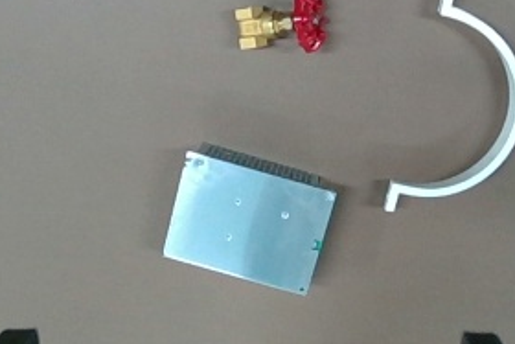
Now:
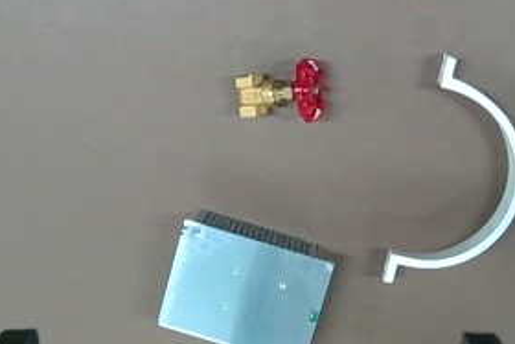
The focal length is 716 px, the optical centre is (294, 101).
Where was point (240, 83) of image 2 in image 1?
[239, 15]
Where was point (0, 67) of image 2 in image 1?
[1, 3]
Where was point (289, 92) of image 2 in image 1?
[289, 23]
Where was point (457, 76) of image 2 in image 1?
[457, 4]
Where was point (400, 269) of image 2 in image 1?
[401, 198]
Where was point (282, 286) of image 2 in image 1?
[284, 216]
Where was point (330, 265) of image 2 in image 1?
[332, 195]
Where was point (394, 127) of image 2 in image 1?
[394, 57]
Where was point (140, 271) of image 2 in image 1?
[145, 204]
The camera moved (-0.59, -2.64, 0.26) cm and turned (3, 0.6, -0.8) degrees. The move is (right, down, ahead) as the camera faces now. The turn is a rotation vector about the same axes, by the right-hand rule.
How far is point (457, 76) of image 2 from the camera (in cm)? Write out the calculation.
In image 1: (457, 4)
Lens distortion: small
Without the rotation = (457, 4) rotated by (-3, -0.6, 0.8) degrees = (449, 44)
Parallax in y = 44 - 76 = -32 px
Pixels from centre = 44 - 101 = -57 px
Depth = (focal length * move down - pixels from centre * move ahead) / parallax = (716 * (-2.64) - (-57) * 0.26) / (-32) = (-1890.24 - (-14.82)) / (-32) = -1875.42 / (-32) = 58.6 cm
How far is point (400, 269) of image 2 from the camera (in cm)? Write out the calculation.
In image 1: (401, 198)
Lens distortion: small
Without the rotation = (401, 198) rotated by (-3, -0.6, 0.8) degrees = (393, 238)
Parallax in y = 238 - 269 = -31 px
Pixels from centre = 238 - 101 = 137 px
Depth = (focal length * move down - pixels from centre * move ahead) / parallax = (716 * (-2.64) - 137 * 0.26) / (-31) = (-1890.24 - 35.62) / (-31) = -1925.86 / (-31) = 62.1 cm
